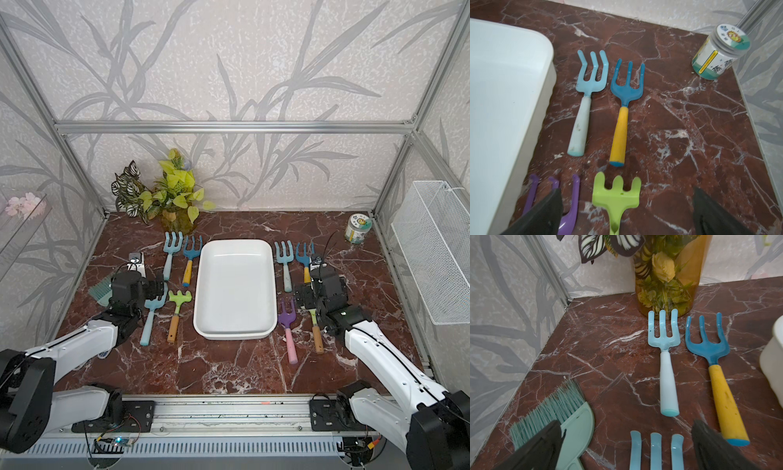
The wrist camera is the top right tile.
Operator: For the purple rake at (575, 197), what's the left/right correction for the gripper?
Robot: 0.077 m to the left
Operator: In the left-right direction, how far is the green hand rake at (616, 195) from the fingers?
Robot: 0.016 m to the left
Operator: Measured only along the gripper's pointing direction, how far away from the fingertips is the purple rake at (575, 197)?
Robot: Around 0.065 m
